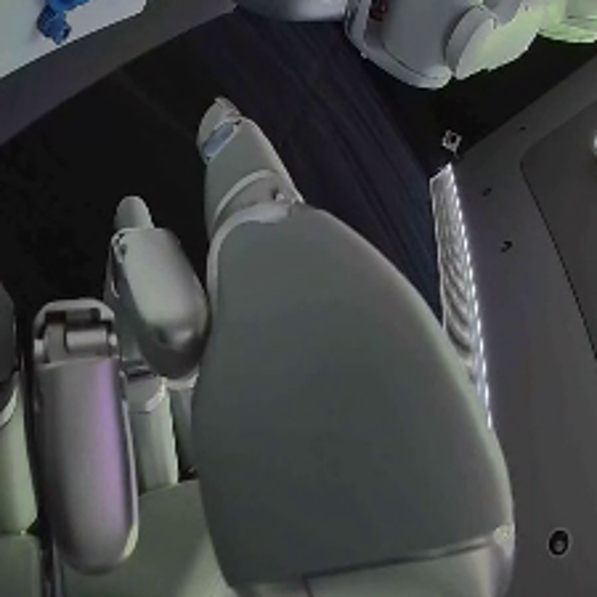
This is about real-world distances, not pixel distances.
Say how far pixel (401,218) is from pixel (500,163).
I get 40.9in.
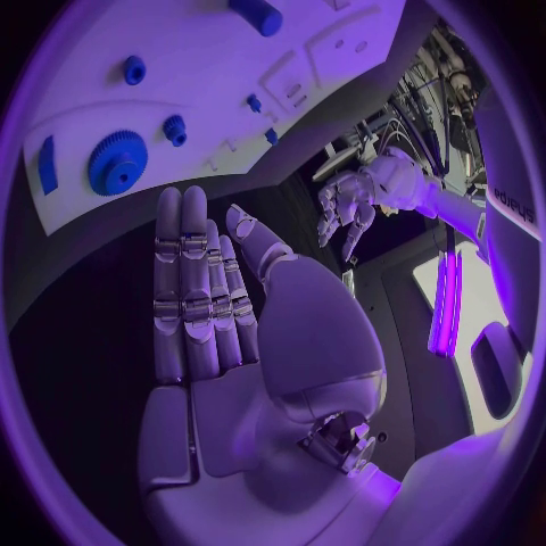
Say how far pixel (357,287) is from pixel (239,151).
I get 105.5in.
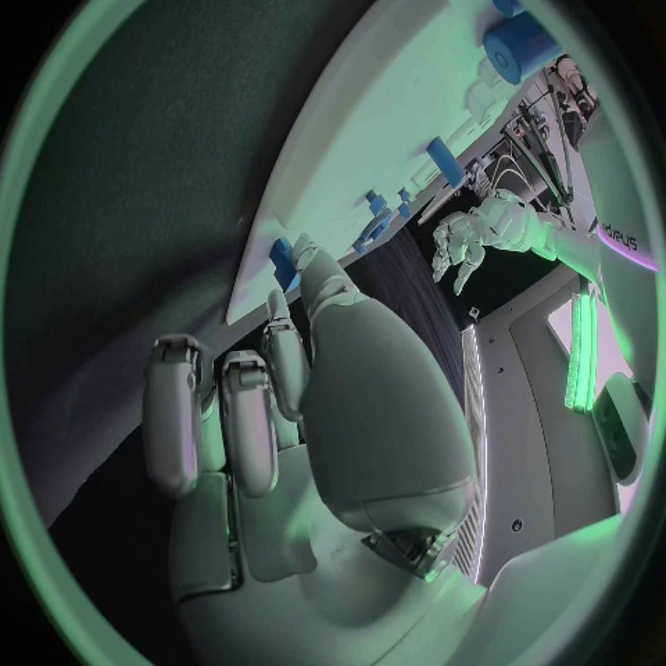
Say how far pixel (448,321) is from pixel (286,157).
I get 112.5in.
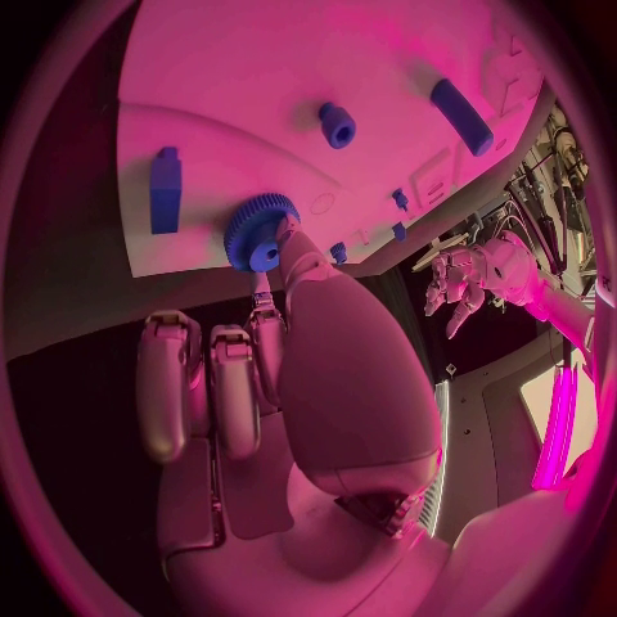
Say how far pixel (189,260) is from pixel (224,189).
I get 2.6in.
